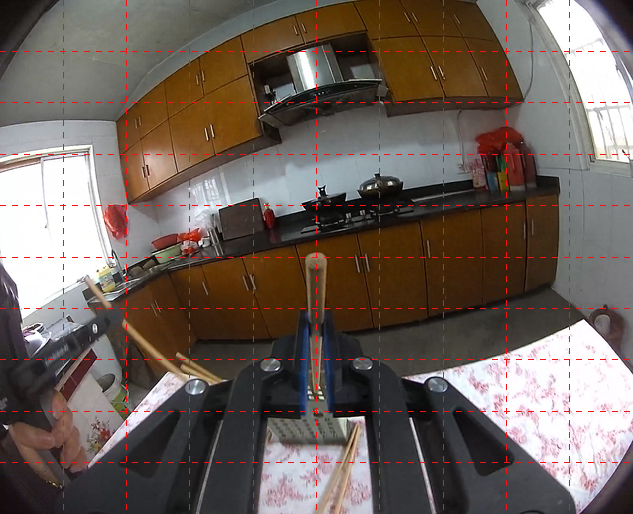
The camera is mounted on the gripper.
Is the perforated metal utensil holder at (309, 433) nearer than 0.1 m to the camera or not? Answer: No
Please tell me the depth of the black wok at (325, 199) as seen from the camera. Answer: Roughly 1.49 m
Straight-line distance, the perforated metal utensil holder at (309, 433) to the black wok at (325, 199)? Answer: Roughly 1.33 m
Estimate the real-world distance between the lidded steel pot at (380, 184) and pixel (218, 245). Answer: Roughly 1.42 m
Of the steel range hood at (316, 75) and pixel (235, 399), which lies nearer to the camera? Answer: Pixel (235, 399)
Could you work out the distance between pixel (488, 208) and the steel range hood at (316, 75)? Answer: Roughly 1.43 m
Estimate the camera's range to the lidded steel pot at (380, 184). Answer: Roughly 1.46 m
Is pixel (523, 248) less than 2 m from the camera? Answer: Yes
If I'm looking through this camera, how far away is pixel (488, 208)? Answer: Roughly 1.18 m
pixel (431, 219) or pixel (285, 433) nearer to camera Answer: Pixel (285, 433)
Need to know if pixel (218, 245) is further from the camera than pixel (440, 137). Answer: Yes
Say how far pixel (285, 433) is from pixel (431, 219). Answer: Roughly 1.30 m
